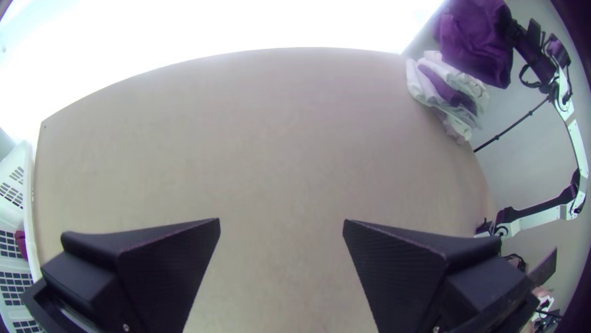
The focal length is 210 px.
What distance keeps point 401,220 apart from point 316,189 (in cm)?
18.2

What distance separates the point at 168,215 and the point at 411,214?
42.2 centimetres

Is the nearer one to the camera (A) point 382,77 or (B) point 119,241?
(B) point 119,241

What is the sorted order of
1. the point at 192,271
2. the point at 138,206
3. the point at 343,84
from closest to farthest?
1. the point at 192,271
2. the point at 138,206
3. the point at 343,84

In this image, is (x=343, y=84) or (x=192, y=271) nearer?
(x=192, y=271)

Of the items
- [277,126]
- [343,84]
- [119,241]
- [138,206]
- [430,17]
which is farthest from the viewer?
[430,17]

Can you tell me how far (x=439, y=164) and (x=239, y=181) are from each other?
1.622 ft

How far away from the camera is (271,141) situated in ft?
1.110

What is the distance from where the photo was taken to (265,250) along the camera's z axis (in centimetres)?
27.1

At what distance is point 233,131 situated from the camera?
32.8 centimetres

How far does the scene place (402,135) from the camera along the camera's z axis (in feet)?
1.422

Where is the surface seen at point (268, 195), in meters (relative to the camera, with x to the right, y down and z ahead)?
(-0.018, 0.035, 0.302)

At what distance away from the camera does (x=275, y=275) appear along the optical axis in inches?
10.24

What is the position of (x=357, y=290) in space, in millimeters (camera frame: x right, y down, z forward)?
(118, 185, 275)

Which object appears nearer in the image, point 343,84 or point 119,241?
point 119,241

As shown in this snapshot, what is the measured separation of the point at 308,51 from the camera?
466 mm

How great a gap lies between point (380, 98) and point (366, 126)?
0.127 m

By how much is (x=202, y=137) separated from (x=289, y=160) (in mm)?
141

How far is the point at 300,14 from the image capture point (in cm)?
58.1

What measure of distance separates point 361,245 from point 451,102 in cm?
60.9

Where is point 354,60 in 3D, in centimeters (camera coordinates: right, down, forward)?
(20.3, -30.3, 50.5)

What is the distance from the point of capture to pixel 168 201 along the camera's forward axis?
263 millimetres

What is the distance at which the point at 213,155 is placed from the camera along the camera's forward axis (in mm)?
305
